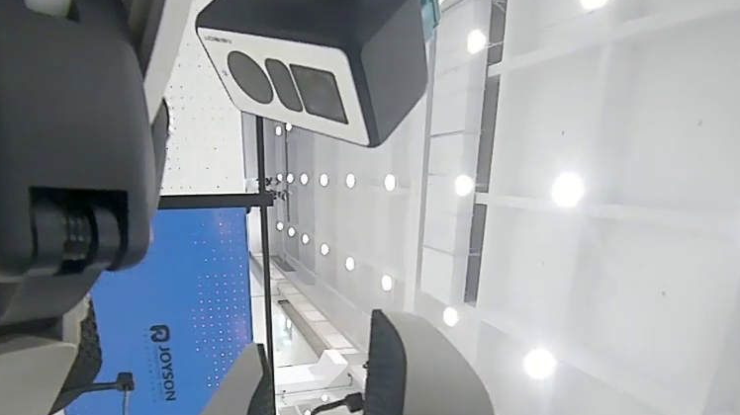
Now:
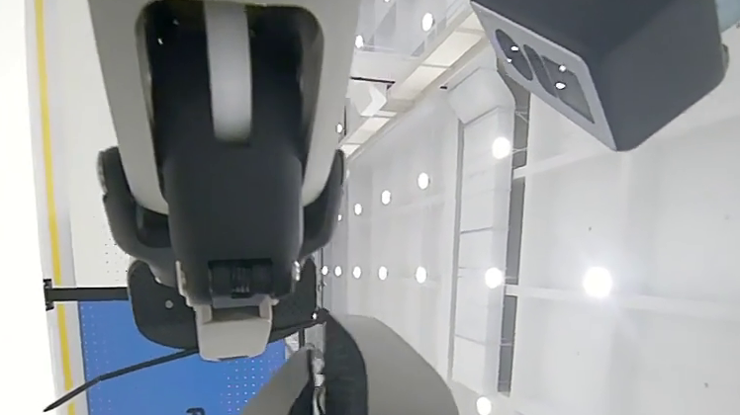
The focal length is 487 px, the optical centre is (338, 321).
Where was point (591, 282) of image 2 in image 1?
[560, 190]
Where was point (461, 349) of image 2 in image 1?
[429, 260]
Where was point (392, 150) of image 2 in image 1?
hidden
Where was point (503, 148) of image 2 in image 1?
[477, 42]
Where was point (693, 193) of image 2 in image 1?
[667, 99]
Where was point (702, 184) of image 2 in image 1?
[678, 89]
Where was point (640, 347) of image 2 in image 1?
[603, 256]
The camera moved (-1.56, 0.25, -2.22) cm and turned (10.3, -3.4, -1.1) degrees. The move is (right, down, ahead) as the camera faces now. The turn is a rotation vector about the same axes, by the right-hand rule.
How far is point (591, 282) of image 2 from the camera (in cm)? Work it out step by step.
Same point in image 1: (560, 190)
Lens distortion: small
With the camera's turn undone = (560, 190) rotated by (-10.3, 3.4, 1.1) degrees = (590, 283)
Shift in x = 590 - 591 = -1 px, too small to triangulate
Depth by eye ~ 402.0 cm
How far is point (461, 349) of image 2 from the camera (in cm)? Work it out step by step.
Same point in image 1: (429, 260)
Lens distortion: small
With the camera's turn undone = (429, 260) rotated by (-10.3, 3.4, 1.1) degrees = (459, 350)
Shift in x = 459 - 461 = -2 px, too small to triangulate
Depth by eye ~ 548.0 cm
